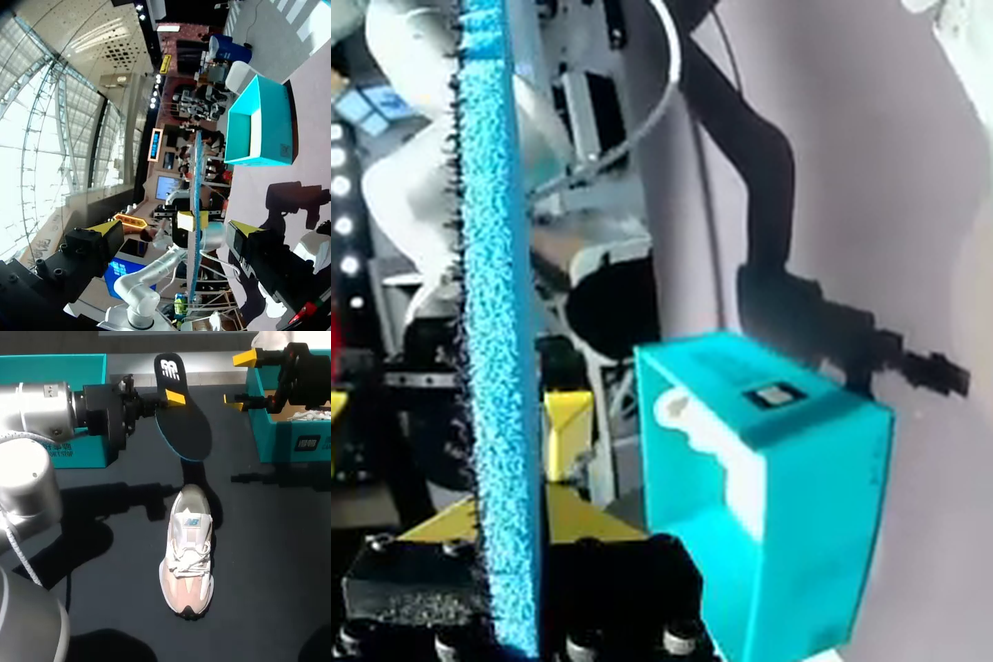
The distance from the camera to pixel <929, 77> is 318 mm.
Seen from the camera, pixel <630, 469> lies at a depth of 3710 mm.
Between pixel <364, 264> and pixel <800, 419>, the one more in the foreground is pixel <800, 419>.
Between pixel <693, 256> and pixel <869, 606>, the lens is nearest to pixel <869, 606>.
